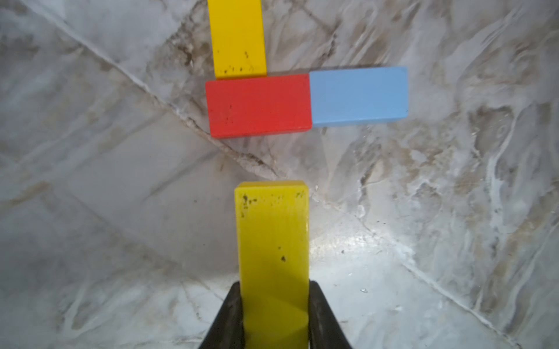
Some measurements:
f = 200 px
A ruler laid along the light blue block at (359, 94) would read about 5.9 cm.
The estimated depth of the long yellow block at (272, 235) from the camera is 7.6 cm.
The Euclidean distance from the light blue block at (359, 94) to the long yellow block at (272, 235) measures 9.1 cm.
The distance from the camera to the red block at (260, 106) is 10.9 cm.
